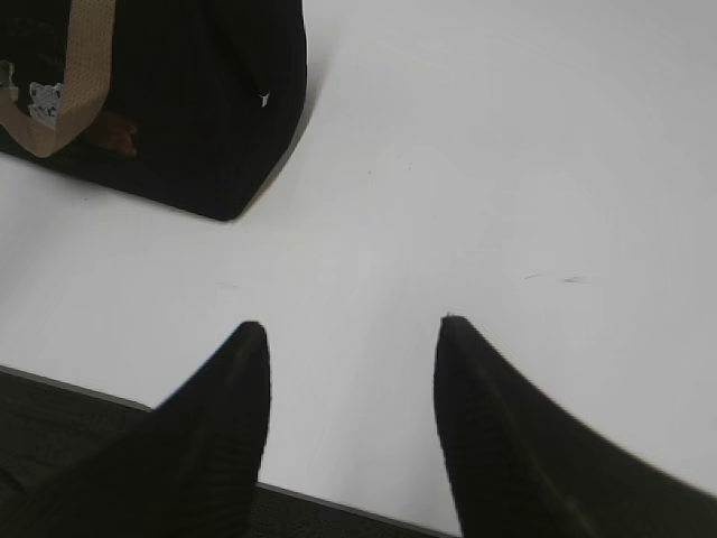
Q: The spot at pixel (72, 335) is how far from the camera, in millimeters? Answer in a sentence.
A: The spot at pixel (72, 335) sits 352 millimeters from the camera.
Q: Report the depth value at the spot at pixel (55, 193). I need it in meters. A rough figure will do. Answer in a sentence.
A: Seen from the camera, the spot at pixel (55, 193) lies at a depth of 0.41 meters.
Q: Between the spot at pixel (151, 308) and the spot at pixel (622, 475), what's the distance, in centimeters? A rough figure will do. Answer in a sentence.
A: The distance of the spot at pixel (151, 308) from the spot at pixel (622, 475) is about 34 centimeters.
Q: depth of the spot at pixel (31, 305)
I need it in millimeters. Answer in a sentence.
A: In camera coordinates, the spot at pixel (31, 305) has a depth of 361 millimeters.
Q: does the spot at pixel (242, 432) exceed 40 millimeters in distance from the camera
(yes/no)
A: Yes.
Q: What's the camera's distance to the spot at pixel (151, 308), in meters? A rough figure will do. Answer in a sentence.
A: The spot at pixel (151, 308) has a depth from the camera of 0.36 meters.
